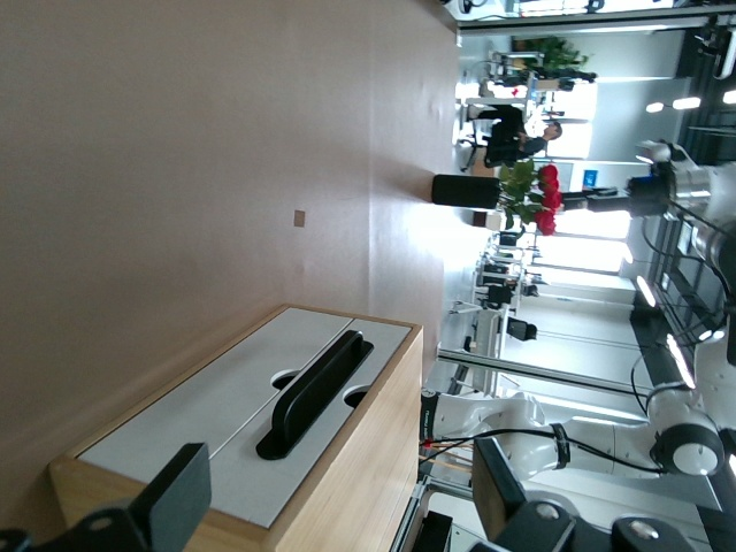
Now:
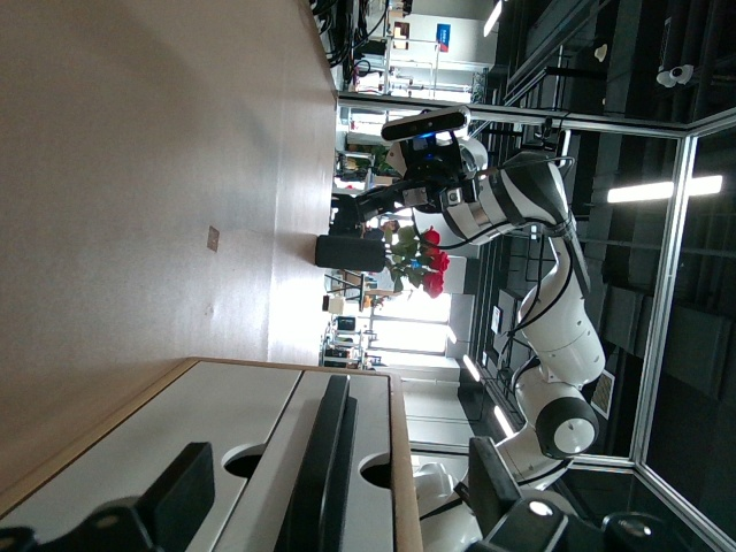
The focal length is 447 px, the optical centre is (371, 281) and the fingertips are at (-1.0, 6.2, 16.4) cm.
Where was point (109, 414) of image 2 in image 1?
[222, 345]
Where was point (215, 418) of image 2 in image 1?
[279, 350]
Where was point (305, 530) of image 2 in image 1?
[276, 422]
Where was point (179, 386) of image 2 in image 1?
[269, 327]
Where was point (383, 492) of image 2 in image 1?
[348, 409]
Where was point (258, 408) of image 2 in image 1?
[307, 346]
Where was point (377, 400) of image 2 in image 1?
[390, 347]
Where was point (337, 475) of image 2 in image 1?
[313, 395]
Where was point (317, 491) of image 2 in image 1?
[287, 403]
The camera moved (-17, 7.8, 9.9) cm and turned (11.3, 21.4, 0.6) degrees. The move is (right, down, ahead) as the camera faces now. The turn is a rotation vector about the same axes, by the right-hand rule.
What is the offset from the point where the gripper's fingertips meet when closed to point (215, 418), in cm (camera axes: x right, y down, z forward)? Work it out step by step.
In image 1: (279, 350)
Lens distortion: small
Corrected for the turn = (279, 350) rotated by (-11.3, -21.4, -0.6) degrees = (69, 469)
Shift in x = 69 − 215 = -146 px
Pixels from centre = 69 − 371 = -302 px
Depth = (focal length × move right − pixels from centre × move ahead) / shift = (447 × (-17) − (-302) × 9.9) / (-146) = (-7599 − (-2989.8)) / (-146) = -4609.2 / (-146) = 31.6 cm
Right of the camera = (x − centre x) × depth / focal length = (215 − 371) × 31.6 / 447 = -11.0 cm
Down from the camera = (y − centre y) × depth / focal length = (418 − 281) × 31.6 / 447 = 9.7 cm
From the fingertips = (right, down, depth) − fingertips = (-11.0, 9.7, 31.6) − (-1.0, 6.2, 16.4) = (-10.0, 3.5, 15.2) cm
Between the fingers? no
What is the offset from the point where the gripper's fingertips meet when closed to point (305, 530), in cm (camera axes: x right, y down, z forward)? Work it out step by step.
In image 1: (276, 422)
Lens distortion: small
Corrected for the turn = (276, 422) rotated by (-11.3, -21.4, -0.6) degrees = (57, 568)
Shift in x = 57 − 305 = -248 px
Pixels from centre = 57 − 371 = -314 px
Depth = (focal length × move right − pixels from centre × move ahead) / shift = (447 × (-17) − (-314) × 9.9) / (-248) = (-7599 − (-3108.6)) / (-248) = -4490.4 / (-248) = 18.1 cm
Right of the camera = (x − centre x) × depth / focal length = (305 − 371) × 18.1 / 447 = -2.7 cm
Down from the camera = (y − centre y) × depth / focal length = (530 − 281) × 18.1 / 447 = 10.1 cm
From the fingertips = (right, down, depth) − fingertips = (-2.7, 10.1, 18.1) − (-1.0, 6.2, 16.4) = (-1.7, 3.9, 1.7) cm
Between the fingers? no
